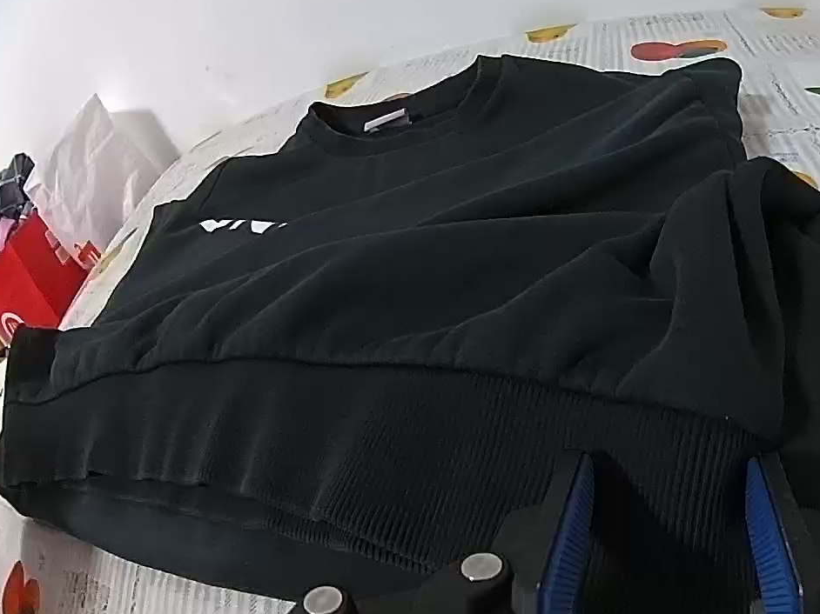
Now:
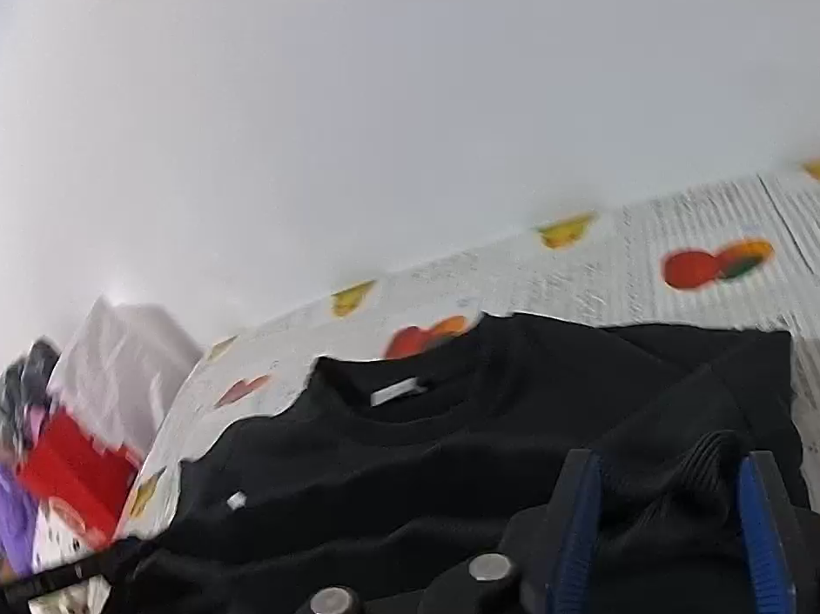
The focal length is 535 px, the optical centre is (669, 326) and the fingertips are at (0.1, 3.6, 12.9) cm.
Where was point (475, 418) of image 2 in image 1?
[461, 125]
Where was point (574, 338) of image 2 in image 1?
[556, 72]
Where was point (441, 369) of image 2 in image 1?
[429, 106]
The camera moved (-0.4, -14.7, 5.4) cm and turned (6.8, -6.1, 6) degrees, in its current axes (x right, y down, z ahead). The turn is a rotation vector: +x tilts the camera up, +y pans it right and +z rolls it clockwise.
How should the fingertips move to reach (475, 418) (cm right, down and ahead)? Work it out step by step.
In image 1: (461, 125)
Lens distortion: too large to triangulate
Depth ~ 30.7 cm
Right of the camera ~ -11.8 cm
Down from the camera ~ 5.6 cm
Offset = (right, down, depth) - fingertips = (-11.8, 5.6, 30.7) - (0.1, 3.6, 12.9) = (-11.9, 2.0, 17.8) cm
Between the fingers? no
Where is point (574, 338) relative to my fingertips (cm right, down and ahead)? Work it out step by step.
In image 1: (556, 72)
Lens distortion: too large to triangulate
Depth ~ 33.0 cm
Right of the camera ~ -6.0 cm
Down from the camera ~ 0.8 cm
Offset = (right, down, depth) - fingertips = (-6.0, 0.8, 33.0) - (0.1, 3.6, 12.9) = (-6.1, -2.8, 20.1) cm
Between the fingers? no
